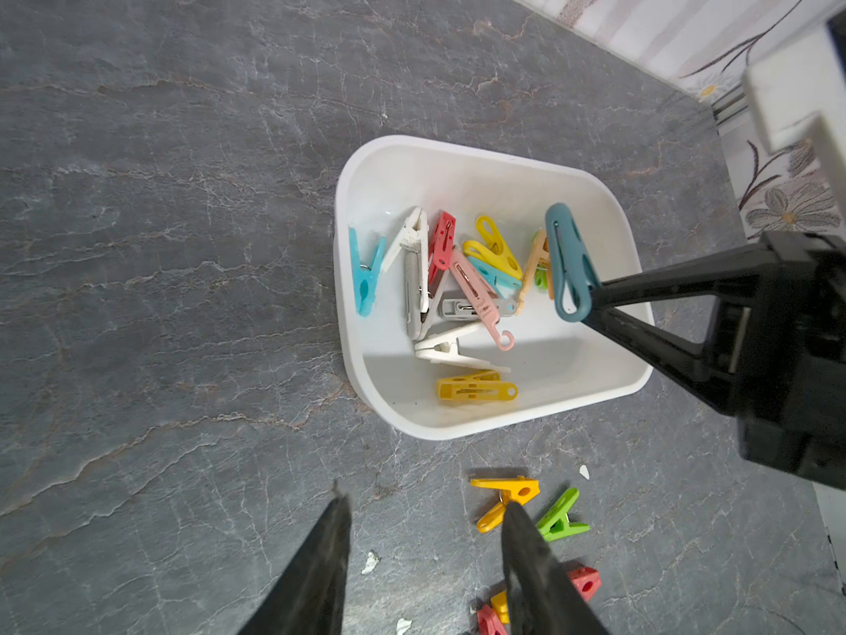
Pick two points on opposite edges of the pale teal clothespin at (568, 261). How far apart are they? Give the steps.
Physical size ≈ 1.9 cm
Edge pixels: (551, 264), (590, 259)
Size in pixels = √((590 − 551)² + (264 − 259)²) = 39 px
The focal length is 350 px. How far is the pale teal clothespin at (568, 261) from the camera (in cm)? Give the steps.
Distance = focal length × physical size ÷ size in pixels = 350 × 1.9 ÷ 39 = 17.1 cm
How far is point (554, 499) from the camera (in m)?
0.280
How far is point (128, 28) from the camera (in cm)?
21.5
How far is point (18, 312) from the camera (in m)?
0.167
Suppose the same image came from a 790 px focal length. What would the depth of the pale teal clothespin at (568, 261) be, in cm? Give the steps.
Distance = focal length × physical size ÷ size in pixels = 790 × 1.9 ÷ 39 = 38.5 cm
